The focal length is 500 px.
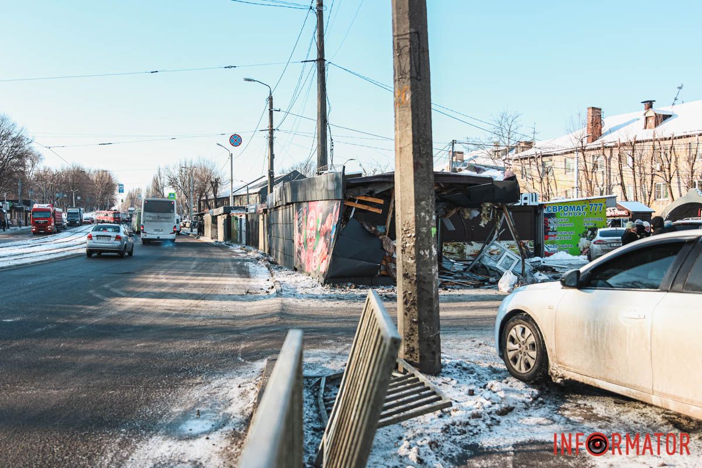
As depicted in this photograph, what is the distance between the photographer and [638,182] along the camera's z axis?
151 feet

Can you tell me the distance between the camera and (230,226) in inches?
2053

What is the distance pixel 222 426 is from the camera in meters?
4.15

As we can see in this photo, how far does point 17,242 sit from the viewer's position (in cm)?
3800

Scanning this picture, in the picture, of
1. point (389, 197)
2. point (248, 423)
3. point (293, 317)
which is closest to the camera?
point (248, 423)

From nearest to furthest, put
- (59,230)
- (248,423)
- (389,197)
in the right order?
(248,423) < (389,197) < (59,230)

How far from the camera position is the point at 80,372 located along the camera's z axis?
567cm

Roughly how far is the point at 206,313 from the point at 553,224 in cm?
1956

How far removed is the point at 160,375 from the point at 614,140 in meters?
49.7

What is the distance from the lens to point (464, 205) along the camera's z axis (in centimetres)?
1467

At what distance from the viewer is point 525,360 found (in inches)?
197

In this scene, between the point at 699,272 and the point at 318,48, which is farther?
the point at 318,48

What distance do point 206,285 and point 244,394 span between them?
994 cm

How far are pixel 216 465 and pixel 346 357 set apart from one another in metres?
2.92

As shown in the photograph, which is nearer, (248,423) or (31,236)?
(248,423)

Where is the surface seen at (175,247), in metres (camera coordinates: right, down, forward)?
(-13.14, 0.98, 37.50)

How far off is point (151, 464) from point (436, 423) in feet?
6.96

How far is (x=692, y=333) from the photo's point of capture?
136 inches

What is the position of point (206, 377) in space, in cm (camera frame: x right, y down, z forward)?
(-161, 159, 559)

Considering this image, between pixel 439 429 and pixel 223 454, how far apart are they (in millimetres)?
1622

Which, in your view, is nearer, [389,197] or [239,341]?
[239,341]

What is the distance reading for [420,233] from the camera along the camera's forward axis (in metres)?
4.98

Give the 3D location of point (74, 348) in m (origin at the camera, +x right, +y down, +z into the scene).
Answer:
(-3.71, 1.54, 6.71)
